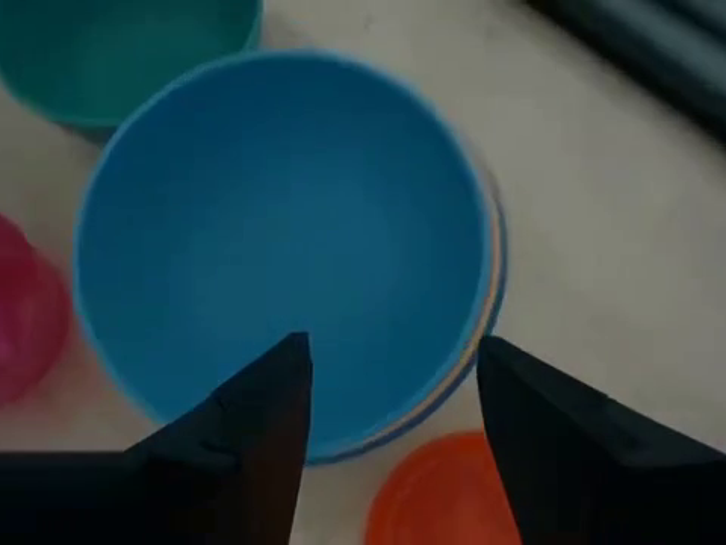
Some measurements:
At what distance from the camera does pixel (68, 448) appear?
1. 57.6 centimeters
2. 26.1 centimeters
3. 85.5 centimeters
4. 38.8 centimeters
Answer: 2
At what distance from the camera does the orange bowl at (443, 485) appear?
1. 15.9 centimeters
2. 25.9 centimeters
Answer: 2
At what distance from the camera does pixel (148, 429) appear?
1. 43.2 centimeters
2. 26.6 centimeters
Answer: 2
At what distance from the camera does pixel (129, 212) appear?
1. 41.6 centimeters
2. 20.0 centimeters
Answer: 2
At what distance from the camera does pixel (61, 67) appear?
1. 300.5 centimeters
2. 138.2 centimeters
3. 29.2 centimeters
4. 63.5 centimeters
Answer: 3
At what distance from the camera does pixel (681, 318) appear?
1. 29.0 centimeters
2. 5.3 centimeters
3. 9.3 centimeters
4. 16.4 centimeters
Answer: 1
